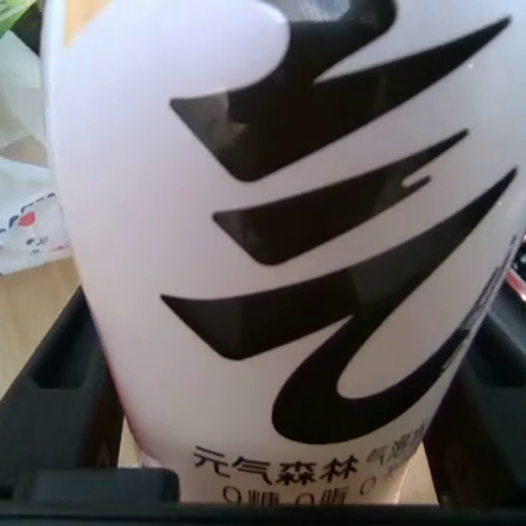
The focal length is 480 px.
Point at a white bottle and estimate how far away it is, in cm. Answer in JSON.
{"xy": [300, 140], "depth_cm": 4.9}
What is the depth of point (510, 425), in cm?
7.1
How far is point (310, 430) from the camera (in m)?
0.07
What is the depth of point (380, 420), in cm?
7.2
